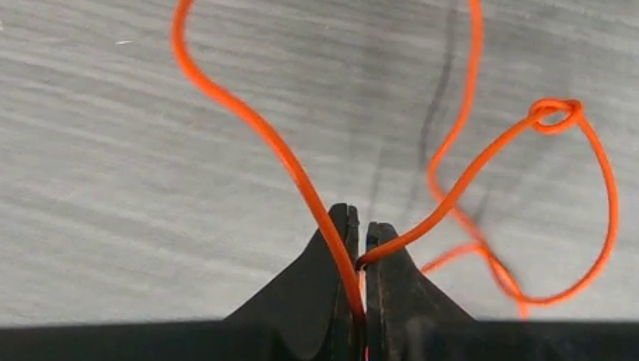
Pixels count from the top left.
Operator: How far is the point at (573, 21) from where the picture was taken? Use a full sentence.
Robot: Measured from the camera, the point at (573, 21) is 0.134m away.
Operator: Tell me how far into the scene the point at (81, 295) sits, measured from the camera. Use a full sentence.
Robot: The distance from the camera to the point at (81, 295) is 0.222m.
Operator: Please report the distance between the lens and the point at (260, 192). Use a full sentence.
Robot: Along the camera's viewing axis, the point at (260, 192) is 0.181m out.
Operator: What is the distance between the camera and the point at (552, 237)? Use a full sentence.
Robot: Looking through the camera, the point at (552, 237) is about 0.167m away.
